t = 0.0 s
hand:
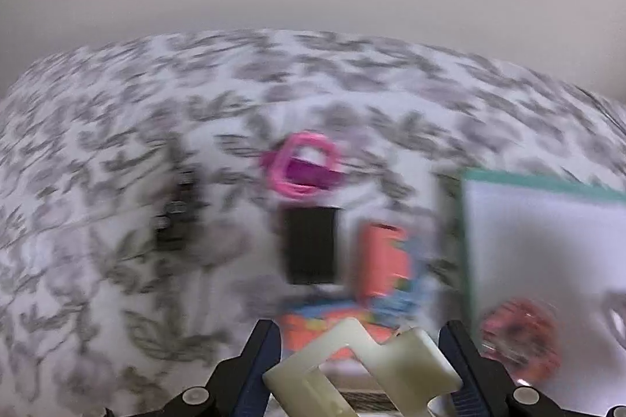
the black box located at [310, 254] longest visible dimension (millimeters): 58
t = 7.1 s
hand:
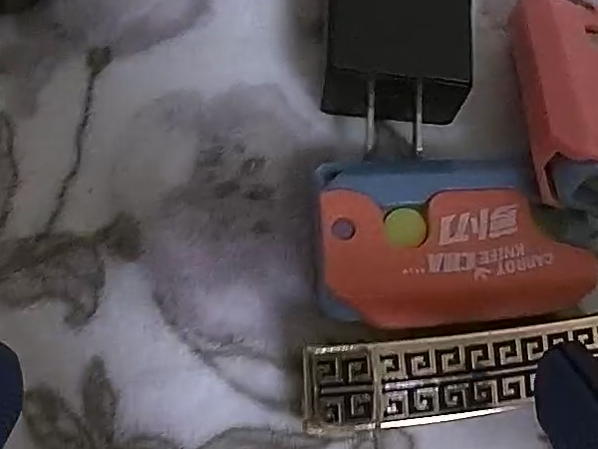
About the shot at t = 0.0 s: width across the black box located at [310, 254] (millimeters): 41
